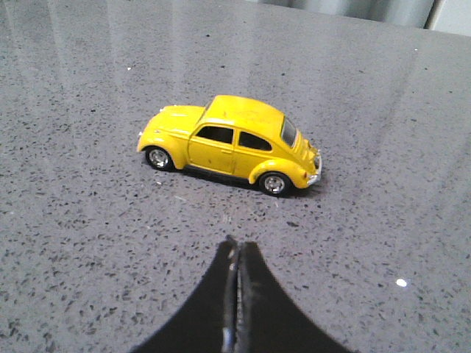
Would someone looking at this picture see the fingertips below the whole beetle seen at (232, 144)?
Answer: Yes
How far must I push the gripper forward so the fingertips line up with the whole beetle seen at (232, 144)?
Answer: About 9.2 cm
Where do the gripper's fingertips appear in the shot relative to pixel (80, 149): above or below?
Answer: Below
